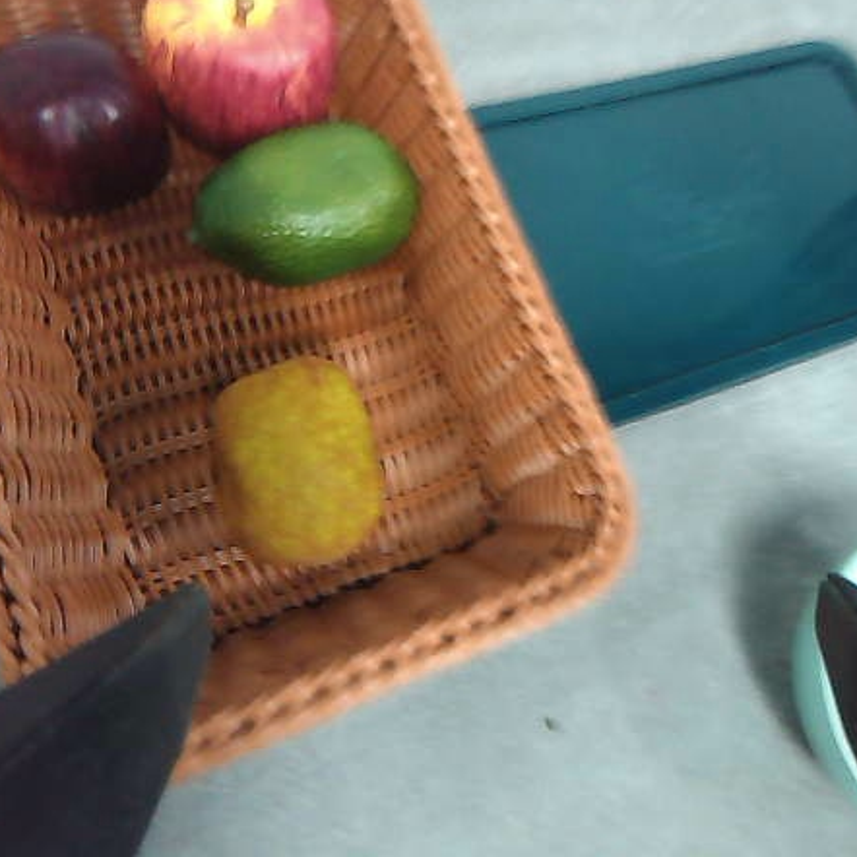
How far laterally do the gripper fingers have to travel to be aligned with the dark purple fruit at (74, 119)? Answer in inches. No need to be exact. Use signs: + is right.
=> -6
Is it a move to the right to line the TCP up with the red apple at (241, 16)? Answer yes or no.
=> No.
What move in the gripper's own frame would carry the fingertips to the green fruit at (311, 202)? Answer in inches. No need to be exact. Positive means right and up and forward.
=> [-3, 1, 8]
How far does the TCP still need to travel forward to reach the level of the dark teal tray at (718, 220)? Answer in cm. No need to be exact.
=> 33
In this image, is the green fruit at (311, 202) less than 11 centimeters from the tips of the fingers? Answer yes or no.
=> No.
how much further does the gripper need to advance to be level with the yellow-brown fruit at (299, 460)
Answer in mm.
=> 155
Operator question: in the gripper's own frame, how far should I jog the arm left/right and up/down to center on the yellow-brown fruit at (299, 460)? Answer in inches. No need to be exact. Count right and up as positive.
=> [-3, -2]
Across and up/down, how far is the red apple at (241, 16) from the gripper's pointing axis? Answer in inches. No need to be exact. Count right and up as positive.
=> [-4, 3]
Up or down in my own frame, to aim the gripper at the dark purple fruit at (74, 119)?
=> up
